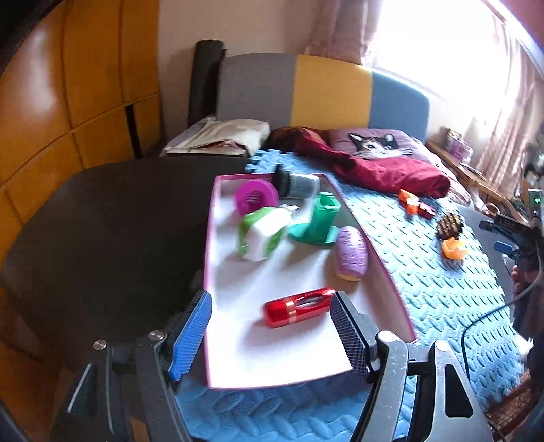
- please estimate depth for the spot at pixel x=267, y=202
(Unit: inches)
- roughly 10.9 in
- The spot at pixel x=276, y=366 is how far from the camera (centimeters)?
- roughly 15.8 cm
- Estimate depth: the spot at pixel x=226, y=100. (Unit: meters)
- roughly 0.859 m
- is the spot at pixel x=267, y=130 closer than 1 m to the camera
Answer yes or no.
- yes
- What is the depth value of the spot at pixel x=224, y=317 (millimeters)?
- roughly 189 mm
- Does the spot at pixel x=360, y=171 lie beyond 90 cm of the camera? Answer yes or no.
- no
